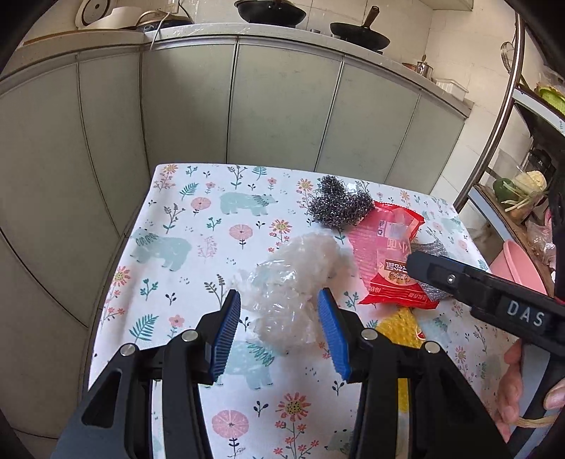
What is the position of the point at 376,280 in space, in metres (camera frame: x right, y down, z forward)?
(0.072, 0.030, 0.151)

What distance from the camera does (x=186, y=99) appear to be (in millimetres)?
659

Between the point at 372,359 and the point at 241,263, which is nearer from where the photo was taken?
the point at 372,359

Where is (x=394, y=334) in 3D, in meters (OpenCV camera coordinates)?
(0.089, 0.074, 0.143)

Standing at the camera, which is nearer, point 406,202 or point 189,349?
point 189,349

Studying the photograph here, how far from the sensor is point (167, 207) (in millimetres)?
214

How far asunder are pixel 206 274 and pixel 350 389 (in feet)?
0.474

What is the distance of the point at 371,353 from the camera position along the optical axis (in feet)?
0.221

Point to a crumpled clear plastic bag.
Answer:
(293,282)

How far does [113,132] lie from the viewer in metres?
0.504

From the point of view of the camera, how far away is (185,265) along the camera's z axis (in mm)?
173

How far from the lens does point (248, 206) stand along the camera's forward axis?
239 mm

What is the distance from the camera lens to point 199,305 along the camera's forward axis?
15.2 centimetres

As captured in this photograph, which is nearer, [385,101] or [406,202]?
[406,202]

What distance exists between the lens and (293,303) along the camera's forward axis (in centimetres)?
13.3

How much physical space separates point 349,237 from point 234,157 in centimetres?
79.4

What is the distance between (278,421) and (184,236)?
0.575 ft

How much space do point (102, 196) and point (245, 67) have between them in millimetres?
670

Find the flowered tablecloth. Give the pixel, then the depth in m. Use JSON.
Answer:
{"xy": [198, 226], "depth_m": 0.206}
